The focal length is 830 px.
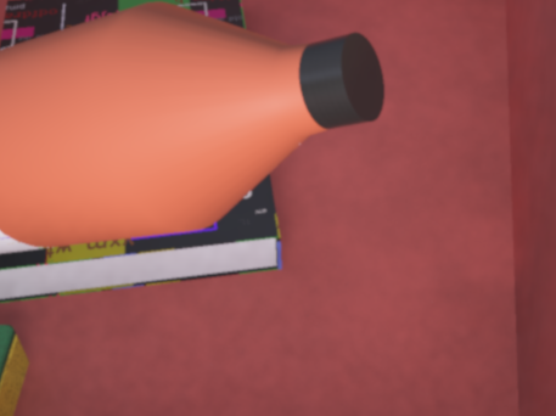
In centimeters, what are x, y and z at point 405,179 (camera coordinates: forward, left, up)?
(48.7, -7.5, 1.7)

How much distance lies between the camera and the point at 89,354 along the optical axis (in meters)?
0.42

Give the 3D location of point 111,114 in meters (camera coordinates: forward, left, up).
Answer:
(0.276, 0.056, 0.031)

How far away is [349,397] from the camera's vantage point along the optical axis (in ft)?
1.30

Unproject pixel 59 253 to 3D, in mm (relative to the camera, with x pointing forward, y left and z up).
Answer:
(422, 111, -23)

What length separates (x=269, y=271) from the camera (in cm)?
44.6

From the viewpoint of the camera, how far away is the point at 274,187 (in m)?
0.48

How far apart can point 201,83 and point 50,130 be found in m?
0.06

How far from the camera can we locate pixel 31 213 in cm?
31.5

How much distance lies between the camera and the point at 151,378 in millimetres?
407

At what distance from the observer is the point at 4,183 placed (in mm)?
310

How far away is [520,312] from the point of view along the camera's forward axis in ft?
1.35

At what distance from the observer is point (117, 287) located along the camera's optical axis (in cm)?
44.1
